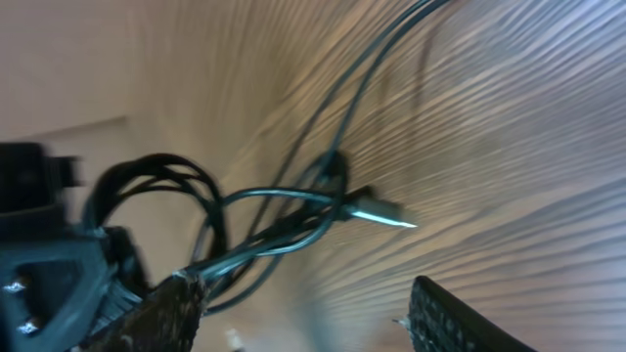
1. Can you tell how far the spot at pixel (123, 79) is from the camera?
Close to 30.8 in.
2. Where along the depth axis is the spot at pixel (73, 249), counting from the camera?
Estimated at 5.7 in.
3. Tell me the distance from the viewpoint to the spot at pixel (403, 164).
9.4 in from the camera.
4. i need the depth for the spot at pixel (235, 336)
About 36.2 in.
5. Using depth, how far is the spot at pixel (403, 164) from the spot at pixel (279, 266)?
About 12.2 in.
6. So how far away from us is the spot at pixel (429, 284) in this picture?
I'd say 3.3 in.
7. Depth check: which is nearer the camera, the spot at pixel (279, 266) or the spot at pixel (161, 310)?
The spot at pixel (161, 310), it seems.
